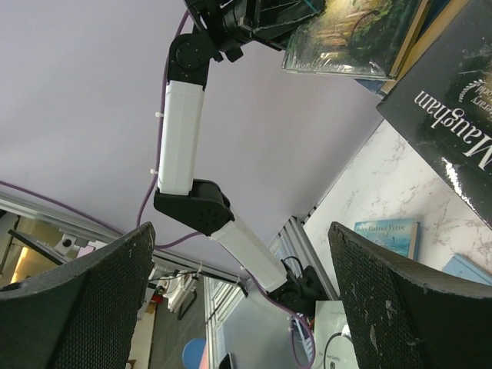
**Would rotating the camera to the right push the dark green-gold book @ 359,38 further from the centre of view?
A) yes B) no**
B) no

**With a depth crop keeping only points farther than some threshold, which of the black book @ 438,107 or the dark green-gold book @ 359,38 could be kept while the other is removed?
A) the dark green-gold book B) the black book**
A) the dark green-gold book

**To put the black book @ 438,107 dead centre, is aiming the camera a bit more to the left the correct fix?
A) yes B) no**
B) no

